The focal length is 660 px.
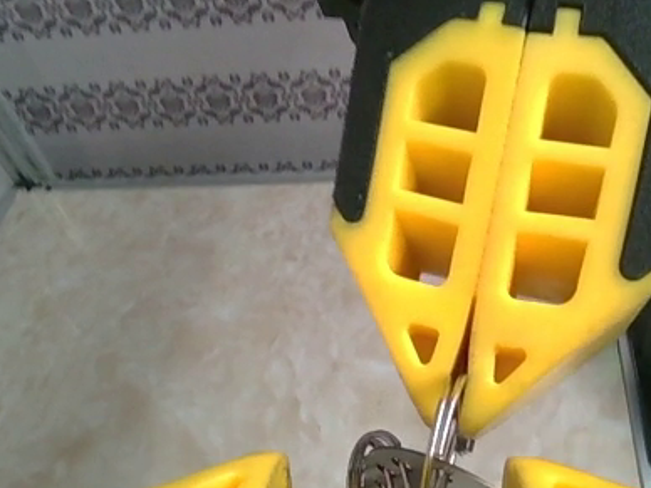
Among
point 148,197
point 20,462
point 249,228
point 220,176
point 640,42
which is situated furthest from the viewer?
point 220,176

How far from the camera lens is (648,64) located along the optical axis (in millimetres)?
91

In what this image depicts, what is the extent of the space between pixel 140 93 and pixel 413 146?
784 millimetres

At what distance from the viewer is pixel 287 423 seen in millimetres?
585

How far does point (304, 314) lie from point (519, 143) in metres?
0.574

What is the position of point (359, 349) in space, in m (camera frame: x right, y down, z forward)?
(0.034, 0.100, 0.628)

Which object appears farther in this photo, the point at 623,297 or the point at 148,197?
the point at 148,197

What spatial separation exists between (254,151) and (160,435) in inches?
15.77

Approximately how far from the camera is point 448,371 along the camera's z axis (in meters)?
0.101

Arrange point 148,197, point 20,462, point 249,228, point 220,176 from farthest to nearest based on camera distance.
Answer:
point 220,176 → point 148,197 → point 249,228 → point 20,462

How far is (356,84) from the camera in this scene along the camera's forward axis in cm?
10.6

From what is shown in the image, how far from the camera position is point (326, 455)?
55.7 cm

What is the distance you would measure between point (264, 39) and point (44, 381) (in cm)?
42.3

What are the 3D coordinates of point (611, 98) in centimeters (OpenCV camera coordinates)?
(4.2, -2.1, 9.3)

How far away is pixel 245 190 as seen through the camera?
2.653 ft

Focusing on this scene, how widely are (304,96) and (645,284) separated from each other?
729 millimetres

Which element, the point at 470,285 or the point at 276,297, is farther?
the point at 276,297

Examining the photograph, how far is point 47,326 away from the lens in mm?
719

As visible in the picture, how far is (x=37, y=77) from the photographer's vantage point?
0.839m

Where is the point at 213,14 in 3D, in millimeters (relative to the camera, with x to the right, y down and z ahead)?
(-120, -250, 733)

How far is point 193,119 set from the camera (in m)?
0.851

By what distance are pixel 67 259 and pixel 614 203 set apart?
2.521ft

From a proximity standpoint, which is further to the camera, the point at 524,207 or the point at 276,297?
the point at 276,297
